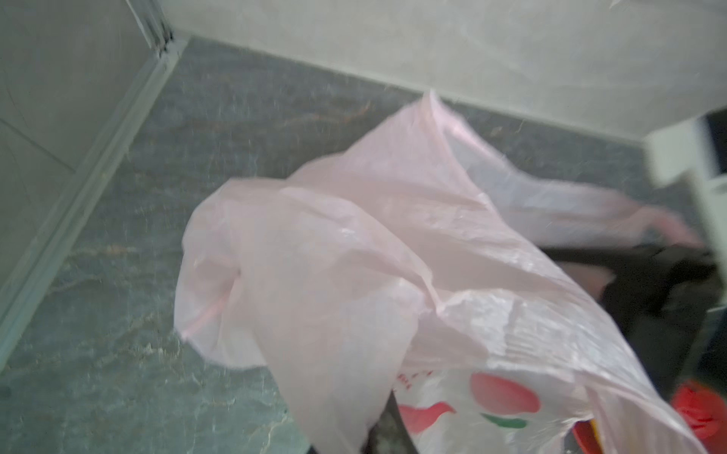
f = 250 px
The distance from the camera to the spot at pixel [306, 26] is 18.2 in.
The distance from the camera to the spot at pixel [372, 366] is 3.1 in.
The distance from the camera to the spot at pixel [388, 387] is 2.8 in.
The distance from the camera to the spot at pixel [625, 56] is 18.1 in.
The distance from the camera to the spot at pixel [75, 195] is 14.6 in.
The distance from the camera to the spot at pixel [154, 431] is 10.2 in.
